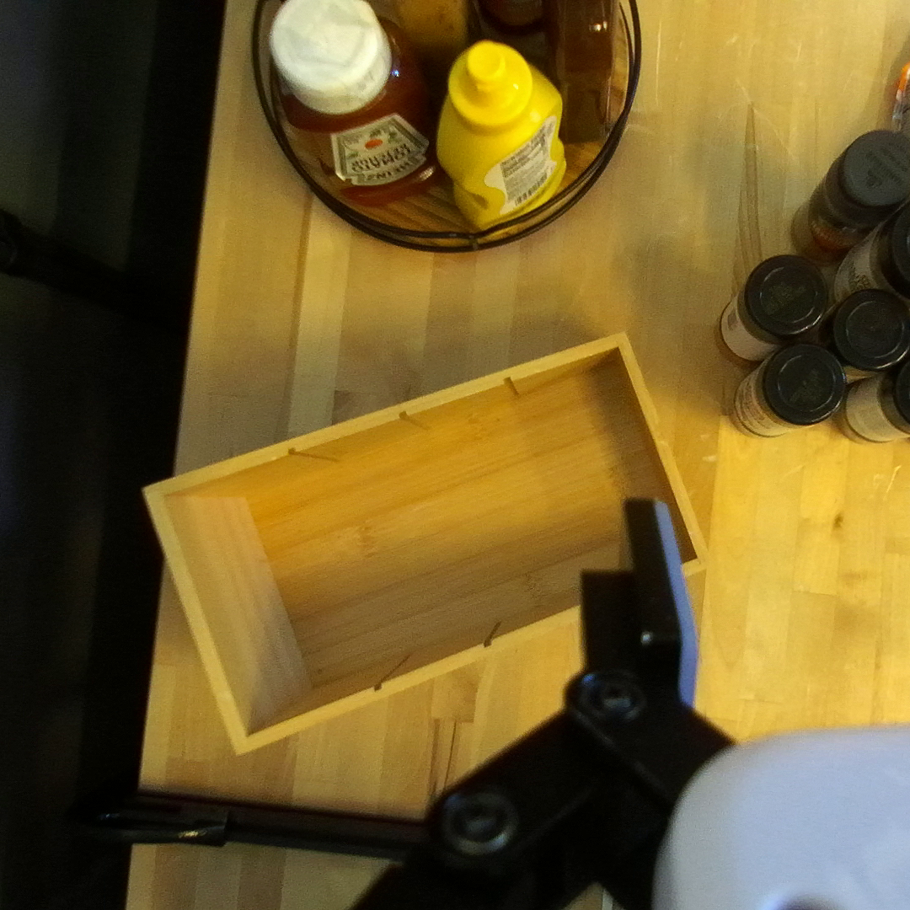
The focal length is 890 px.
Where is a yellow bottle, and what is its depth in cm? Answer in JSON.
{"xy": [502, 156], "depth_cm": 45.2}
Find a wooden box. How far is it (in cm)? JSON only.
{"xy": [384, 542], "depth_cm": 57.2}
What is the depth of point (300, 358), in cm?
58.8
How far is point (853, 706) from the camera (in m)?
0.567
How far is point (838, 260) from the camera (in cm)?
55.2
